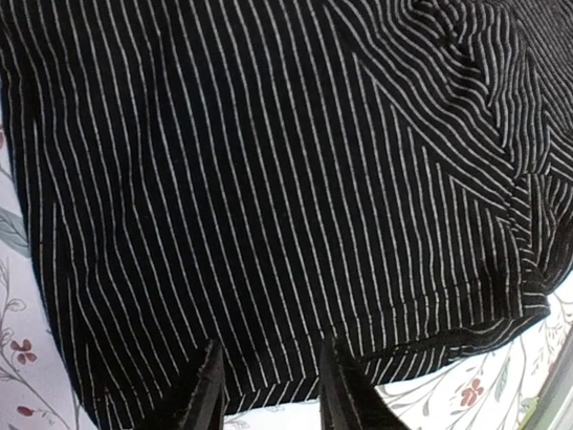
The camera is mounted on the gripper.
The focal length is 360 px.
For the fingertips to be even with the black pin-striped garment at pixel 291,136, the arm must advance 5.1 cm.
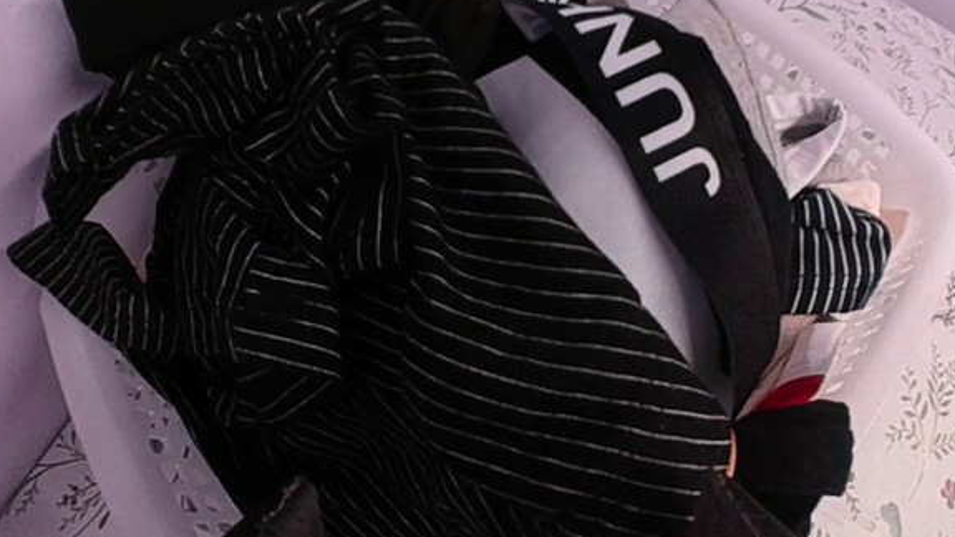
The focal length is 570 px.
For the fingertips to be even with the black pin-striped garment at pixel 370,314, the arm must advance 5.0 cm.
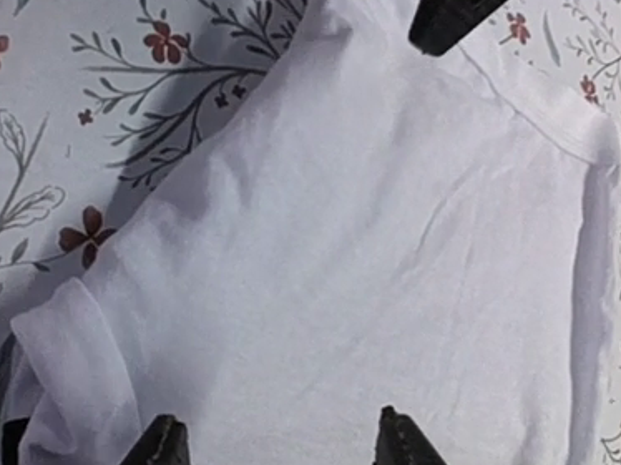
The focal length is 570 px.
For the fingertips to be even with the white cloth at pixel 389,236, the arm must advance 7.4 cm.
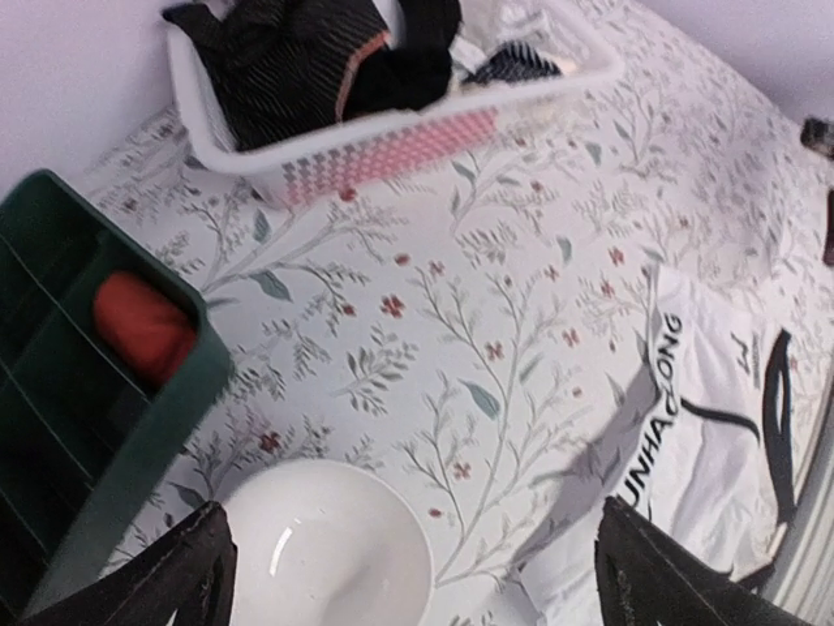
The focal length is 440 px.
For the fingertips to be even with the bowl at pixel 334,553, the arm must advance 8.7 cm.
